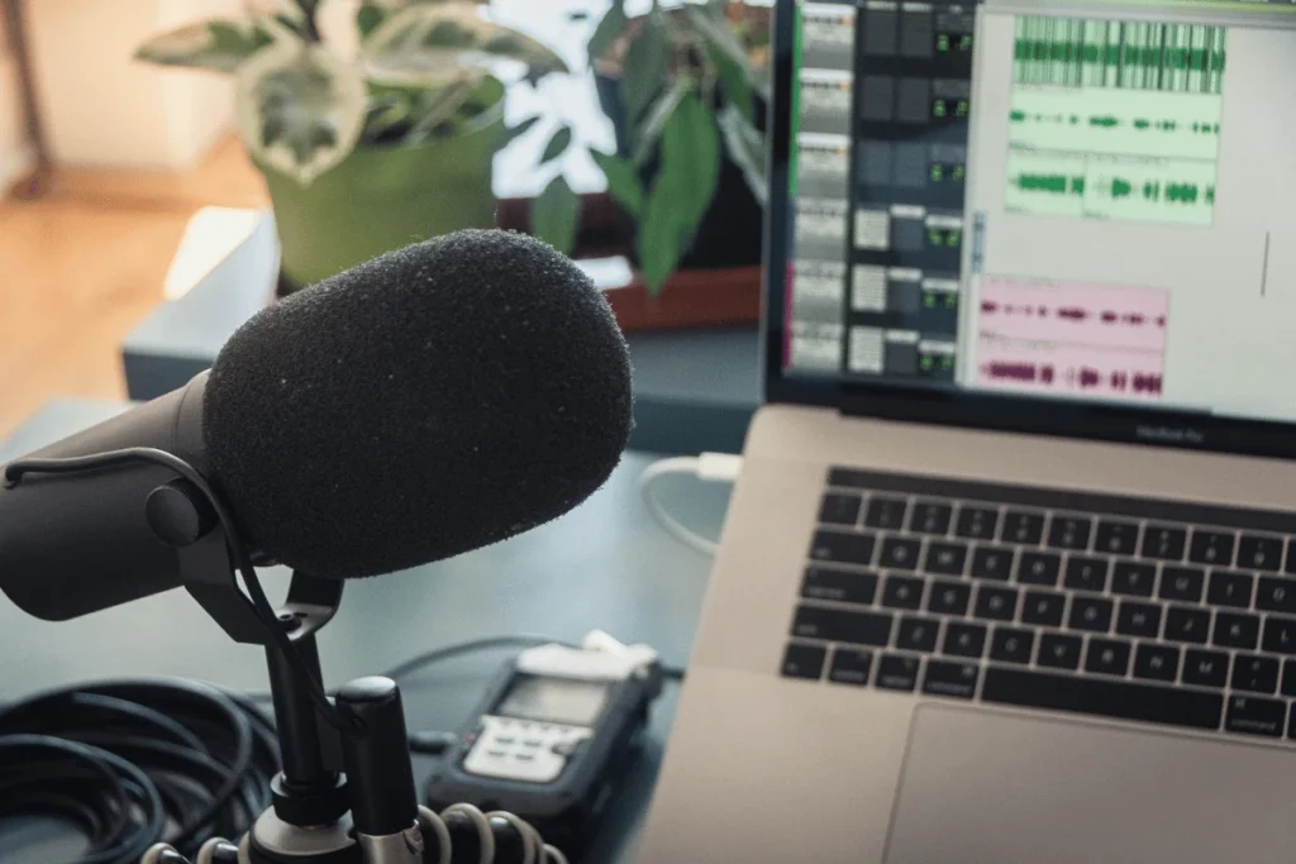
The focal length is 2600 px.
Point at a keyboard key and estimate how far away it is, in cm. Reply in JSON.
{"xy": [1102, 698], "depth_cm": 89.8}
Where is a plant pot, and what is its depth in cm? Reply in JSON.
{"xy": [384, 200], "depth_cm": 121.2}
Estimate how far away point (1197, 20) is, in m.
0.916
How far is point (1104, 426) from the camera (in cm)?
97.1
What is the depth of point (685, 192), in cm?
119.3
